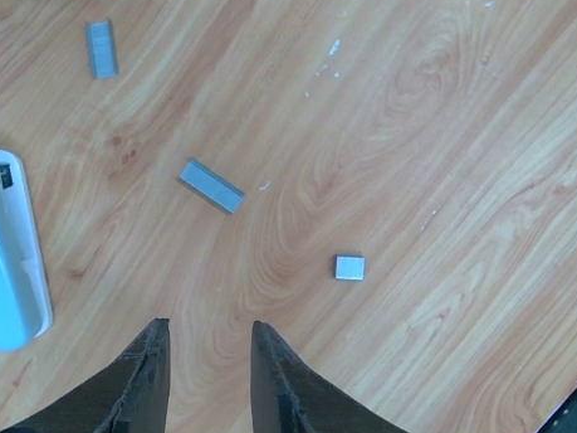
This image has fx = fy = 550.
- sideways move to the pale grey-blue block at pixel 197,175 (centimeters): left by 0.7
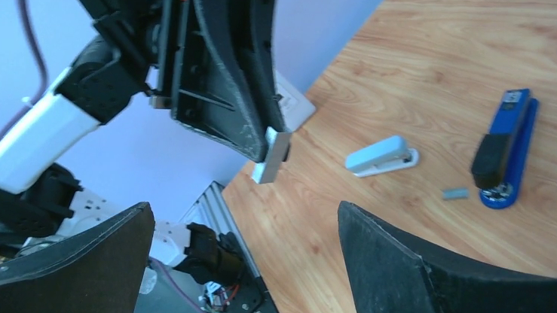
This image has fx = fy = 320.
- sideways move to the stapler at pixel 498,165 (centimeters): right by 27.9
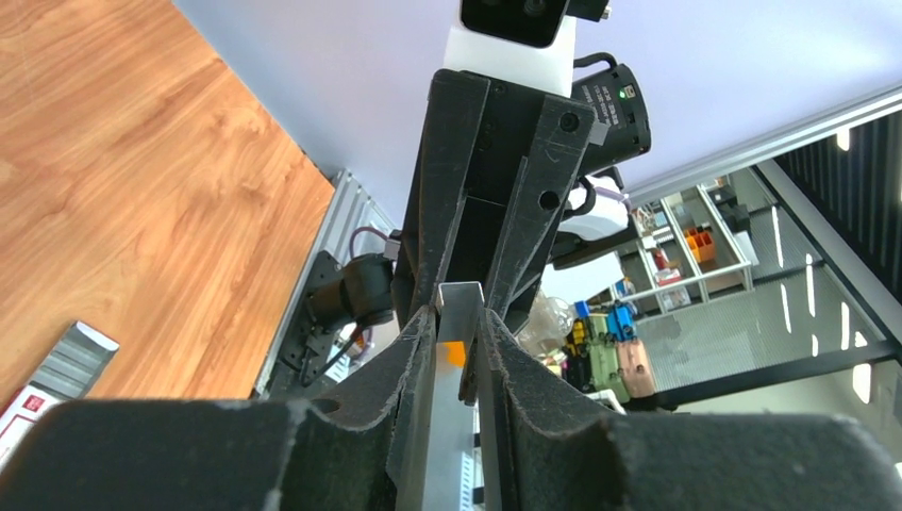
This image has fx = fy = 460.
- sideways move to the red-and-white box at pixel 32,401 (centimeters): left by 31.2
